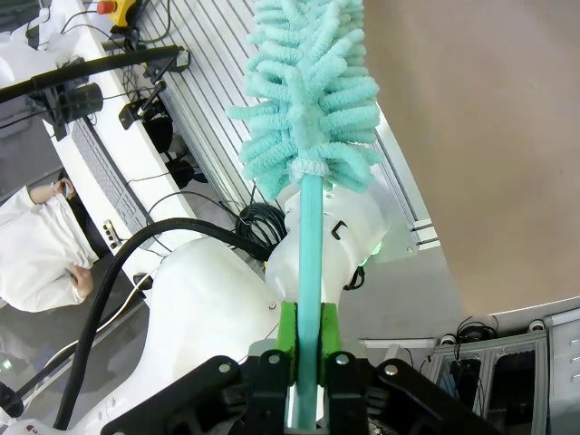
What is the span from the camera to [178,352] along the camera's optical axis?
289 mm

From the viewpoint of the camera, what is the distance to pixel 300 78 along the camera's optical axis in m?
0.128

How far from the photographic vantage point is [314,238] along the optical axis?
12.7 centimetres

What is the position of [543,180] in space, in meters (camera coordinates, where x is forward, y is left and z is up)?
(0.291, -0.291, 0.050)

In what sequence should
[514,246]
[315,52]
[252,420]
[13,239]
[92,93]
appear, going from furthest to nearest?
[13,239], [92,93], [514,246], [315,52], [252,420]

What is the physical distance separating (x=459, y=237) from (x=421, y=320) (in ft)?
4.571

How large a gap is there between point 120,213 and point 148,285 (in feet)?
1.015

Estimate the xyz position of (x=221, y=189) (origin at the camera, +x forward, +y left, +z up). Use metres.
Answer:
(0.779, 0.164, 0.085)

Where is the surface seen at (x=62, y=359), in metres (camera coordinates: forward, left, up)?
(0.865, 0.778, -0.463)

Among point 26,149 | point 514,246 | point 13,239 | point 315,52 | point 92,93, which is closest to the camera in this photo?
point 315,52

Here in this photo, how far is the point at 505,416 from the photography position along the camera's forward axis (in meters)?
1.014

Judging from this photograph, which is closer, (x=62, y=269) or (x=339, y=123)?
(x=339, y=123)

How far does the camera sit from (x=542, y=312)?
1.133 meters

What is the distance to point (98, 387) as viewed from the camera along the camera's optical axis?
259.9 centimetres

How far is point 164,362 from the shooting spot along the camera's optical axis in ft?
0.943

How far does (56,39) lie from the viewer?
0.607 meters

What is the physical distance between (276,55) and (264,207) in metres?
0.592

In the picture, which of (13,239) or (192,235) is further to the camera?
(13,239)

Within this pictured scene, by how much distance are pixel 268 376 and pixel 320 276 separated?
0.046m

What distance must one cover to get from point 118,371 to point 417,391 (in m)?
3.568

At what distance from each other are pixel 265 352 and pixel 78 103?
0.822 meters

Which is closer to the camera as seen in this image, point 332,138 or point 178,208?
point 332,138

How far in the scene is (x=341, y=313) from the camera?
190.1cm
